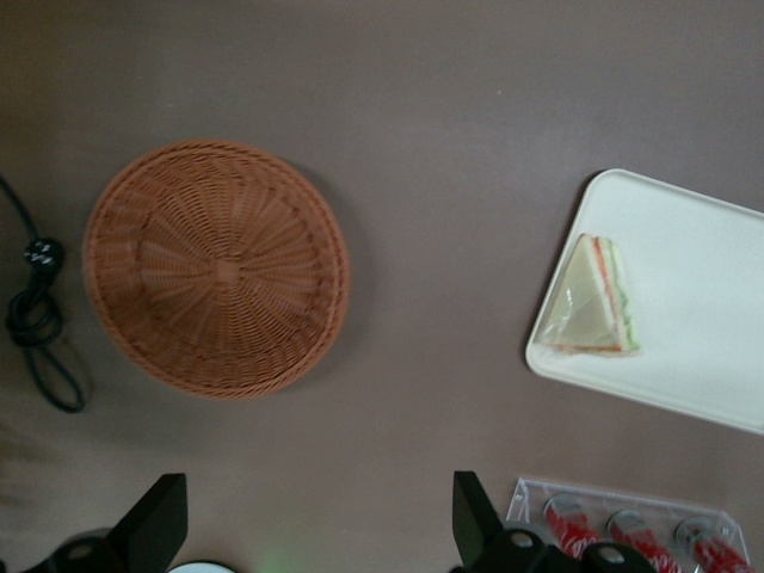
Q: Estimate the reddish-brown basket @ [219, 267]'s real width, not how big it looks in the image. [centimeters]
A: Roughly 29.1 cm.
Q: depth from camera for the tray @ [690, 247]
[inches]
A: Roughly 22.0 in.
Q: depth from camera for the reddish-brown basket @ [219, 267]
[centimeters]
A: Roughly 54.8 cm.
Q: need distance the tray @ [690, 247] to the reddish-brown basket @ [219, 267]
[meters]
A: Roughly 0.569 m.
